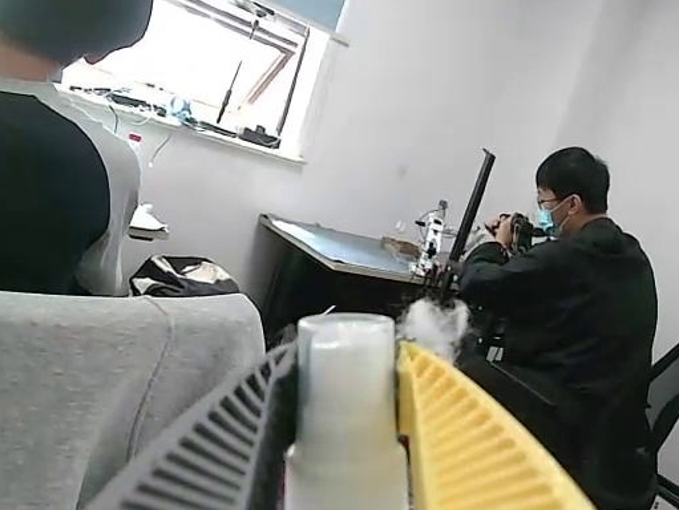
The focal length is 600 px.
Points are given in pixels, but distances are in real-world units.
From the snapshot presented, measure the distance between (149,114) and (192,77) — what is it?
23.4 cm

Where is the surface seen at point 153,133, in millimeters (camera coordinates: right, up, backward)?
(-733, 481, -2401)

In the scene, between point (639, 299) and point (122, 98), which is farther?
point (122, 98)

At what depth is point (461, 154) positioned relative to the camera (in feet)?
10.13

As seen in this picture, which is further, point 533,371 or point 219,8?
point 219,8

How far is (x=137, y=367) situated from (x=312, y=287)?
81.83 inches

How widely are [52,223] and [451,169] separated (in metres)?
2.52

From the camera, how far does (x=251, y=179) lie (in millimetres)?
2638

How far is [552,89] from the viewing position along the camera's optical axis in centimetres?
294.0

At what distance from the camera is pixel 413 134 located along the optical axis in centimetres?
293.7

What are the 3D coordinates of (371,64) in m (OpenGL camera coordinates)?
(0.146, 0.876, -2.723)

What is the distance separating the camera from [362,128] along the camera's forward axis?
2.80m

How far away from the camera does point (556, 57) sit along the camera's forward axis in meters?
2.93

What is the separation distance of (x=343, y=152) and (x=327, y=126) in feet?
0.48

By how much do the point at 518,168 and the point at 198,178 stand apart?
161.0cm

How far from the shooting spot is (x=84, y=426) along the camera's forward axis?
520mm

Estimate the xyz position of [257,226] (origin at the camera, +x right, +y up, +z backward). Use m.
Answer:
(-0.369, 0.129, -2.709)

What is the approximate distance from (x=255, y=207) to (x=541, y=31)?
1.73m

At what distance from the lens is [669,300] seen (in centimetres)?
259.0

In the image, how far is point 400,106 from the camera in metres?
2.86
